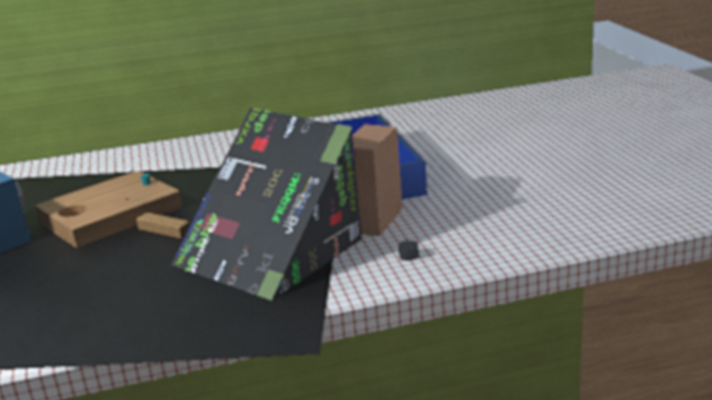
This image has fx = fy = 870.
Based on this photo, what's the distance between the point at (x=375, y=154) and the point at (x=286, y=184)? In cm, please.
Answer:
9 cm
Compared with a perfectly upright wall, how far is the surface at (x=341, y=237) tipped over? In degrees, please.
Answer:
0°
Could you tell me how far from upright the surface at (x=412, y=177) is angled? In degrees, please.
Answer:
0°
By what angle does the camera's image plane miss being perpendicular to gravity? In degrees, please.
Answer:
66°
